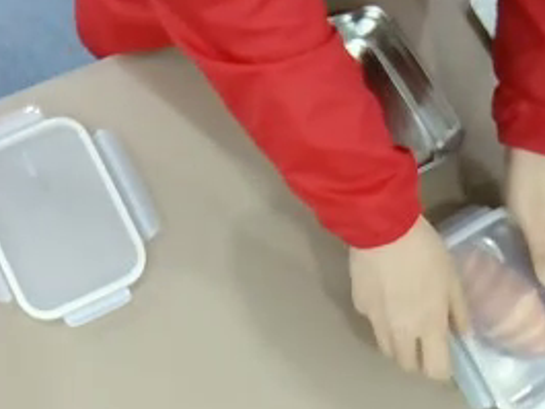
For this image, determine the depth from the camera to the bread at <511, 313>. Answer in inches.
27.9 inches

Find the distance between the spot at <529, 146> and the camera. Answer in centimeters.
70.4 centimeters

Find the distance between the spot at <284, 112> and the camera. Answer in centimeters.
55.8 centimeters

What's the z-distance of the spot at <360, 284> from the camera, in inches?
25.1 inches

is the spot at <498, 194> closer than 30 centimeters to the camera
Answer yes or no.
no

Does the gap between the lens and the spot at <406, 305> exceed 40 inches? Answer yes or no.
no

